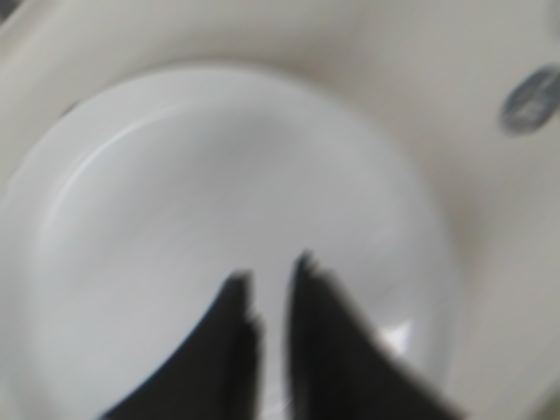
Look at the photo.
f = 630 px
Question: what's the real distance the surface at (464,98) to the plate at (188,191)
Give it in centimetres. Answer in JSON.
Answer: {"result_cm": 11.9}

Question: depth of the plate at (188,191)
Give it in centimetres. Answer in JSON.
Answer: {"result_cm": 26.1}

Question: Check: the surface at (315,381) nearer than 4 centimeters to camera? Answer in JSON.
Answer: {"result": false}

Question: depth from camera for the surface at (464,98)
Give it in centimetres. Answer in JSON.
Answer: {"result_cm": 25.4}

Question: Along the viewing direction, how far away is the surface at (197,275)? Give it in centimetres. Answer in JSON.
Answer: {"result_cm": 25.9}

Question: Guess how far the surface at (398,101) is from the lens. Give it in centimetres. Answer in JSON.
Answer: {"result_cm": 25.7}

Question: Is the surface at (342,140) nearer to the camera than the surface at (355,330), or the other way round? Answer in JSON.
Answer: {"result": "surface at (355,330)"}

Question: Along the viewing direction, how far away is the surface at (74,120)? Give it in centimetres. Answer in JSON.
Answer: {"result_cm": 24.9}

